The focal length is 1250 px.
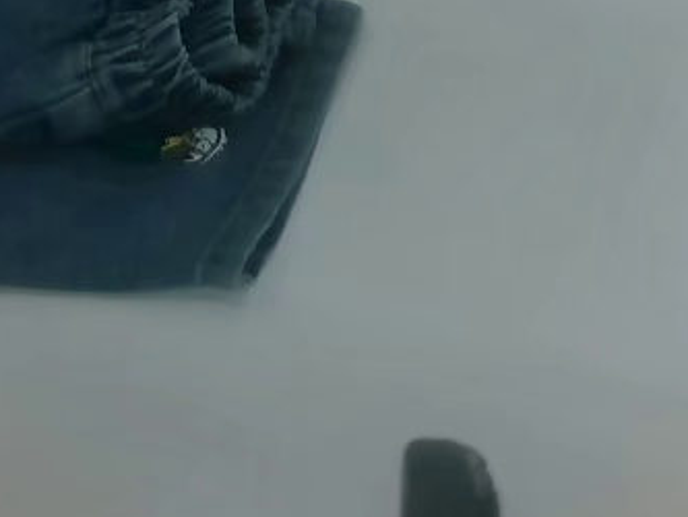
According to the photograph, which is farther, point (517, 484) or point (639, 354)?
point (639, 354)

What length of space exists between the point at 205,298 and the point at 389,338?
75mm

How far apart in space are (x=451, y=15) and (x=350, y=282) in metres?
0.179

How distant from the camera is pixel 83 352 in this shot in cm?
48.8

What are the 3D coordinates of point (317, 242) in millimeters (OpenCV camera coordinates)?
(-11, -6, 528)

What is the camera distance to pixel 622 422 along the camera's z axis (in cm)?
48.5

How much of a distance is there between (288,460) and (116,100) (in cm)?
15.8

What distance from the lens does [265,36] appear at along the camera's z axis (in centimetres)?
54.5

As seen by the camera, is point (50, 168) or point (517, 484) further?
point (50, 168)

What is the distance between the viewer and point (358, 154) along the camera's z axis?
56.3cm

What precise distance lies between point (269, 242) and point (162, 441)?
98 millimetres

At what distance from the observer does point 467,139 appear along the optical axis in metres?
0.572

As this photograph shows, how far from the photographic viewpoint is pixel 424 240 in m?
0.533

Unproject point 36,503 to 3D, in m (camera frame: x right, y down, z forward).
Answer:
(-0.110, 0.087, 0.451)

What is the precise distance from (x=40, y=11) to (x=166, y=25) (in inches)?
2.55

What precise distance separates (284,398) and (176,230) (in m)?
0.085

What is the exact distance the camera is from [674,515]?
46.3 centimetres

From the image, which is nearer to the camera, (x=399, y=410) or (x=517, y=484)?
(x=517, y=484)

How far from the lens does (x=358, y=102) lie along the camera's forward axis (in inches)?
22.98

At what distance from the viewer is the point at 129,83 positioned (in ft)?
1.629

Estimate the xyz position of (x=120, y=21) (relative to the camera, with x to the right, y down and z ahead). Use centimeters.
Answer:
(-9.1, -9.7, 50.7)
